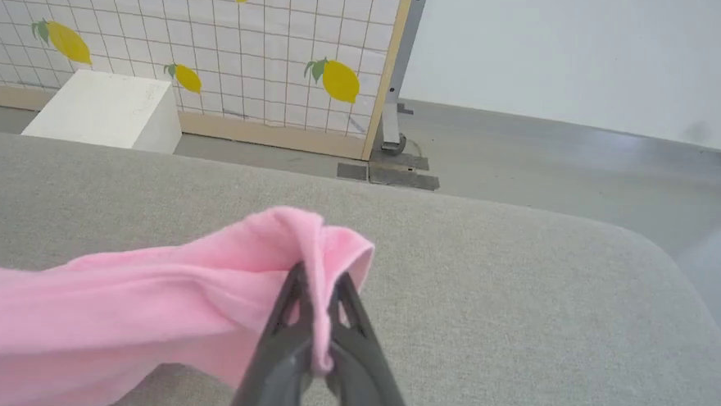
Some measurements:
What depth does the camera see the spot at pixel (679, 19) at?
(A) 958 mm
(B) 506 mm
(C) 1813 mm

A

Would you say the spot at pixel (596, 356) is behind the spot at pixel (7, 31), depth-wise, from the camera's view?
(A) Yes
(B) No

B

camera to the spot at pixel (396, 109) distance pls
(A) 1101 mm
(B) 2028 mm
(C) 597 mm
(D) 324 mm

A

